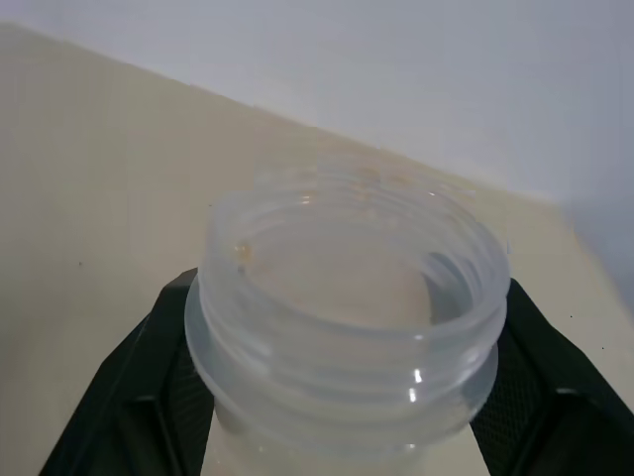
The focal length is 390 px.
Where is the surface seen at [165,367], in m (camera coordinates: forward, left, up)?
(0.059, 0.022, -0.020)

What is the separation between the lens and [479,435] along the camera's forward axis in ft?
0.244

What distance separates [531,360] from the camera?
0.064 metres

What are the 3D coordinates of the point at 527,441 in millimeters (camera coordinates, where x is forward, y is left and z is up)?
(64, -35, -34)

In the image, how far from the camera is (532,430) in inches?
2.47

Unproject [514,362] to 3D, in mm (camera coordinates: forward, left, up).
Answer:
(66, -35, -22)

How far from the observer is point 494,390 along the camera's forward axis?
0.070 meters

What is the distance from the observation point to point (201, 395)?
2.64 inches

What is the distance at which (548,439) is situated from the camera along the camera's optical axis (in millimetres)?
62

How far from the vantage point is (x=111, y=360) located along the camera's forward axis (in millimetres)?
61

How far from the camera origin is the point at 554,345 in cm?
6.6

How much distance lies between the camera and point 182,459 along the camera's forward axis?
0.063 meters
